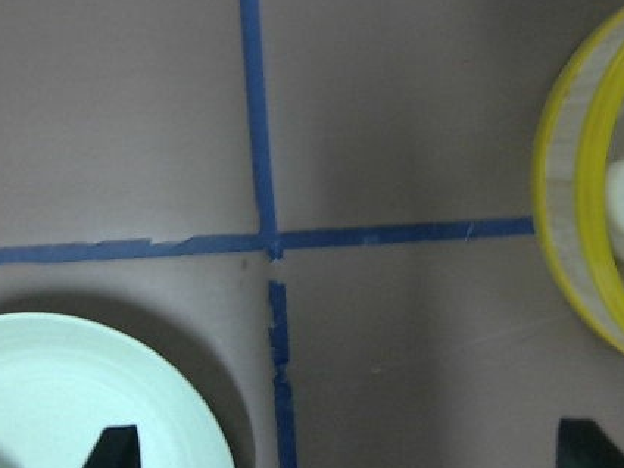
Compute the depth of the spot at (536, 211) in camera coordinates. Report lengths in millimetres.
387 mm.
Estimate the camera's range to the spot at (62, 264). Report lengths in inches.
15.8 in.
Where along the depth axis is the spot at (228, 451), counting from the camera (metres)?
0.402 m.
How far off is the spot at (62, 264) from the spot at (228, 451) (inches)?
5.8 in.
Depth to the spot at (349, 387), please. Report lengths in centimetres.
41.9 cm.
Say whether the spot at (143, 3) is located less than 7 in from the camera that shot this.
No.
